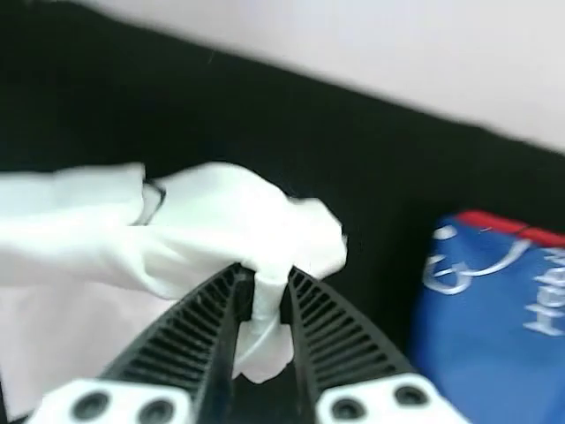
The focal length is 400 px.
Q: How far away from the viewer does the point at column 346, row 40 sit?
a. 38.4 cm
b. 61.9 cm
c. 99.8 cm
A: a. 38.4 cm
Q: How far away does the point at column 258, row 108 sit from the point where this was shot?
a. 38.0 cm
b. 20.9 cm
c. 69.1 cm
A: a. 38.0 cm
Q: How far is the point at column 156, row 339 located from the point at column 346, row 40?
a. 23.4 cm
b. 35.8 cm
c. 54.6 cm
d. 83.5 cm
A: b. 35.8 cm
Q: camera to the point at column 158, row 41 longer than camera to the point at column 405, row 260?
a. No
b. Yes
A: b. Yes
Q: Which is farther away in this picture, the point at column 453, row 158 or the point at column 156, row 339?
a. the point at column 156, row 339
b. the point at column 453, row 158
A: b. the point at column 453, row 158
